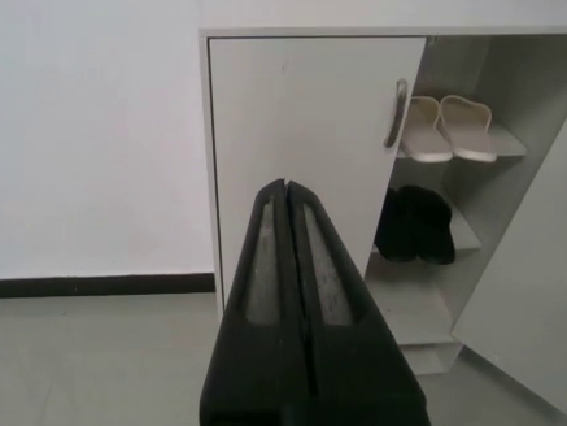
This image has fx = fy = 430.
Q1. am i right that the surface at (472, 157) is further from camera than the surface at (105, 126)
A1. nope

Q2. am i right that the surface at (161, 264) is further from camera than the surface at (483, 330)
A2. yep

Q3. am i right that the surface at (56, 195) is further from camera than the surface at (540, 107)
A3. yep

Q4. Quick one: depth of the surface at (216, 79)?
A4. 449 millimeters

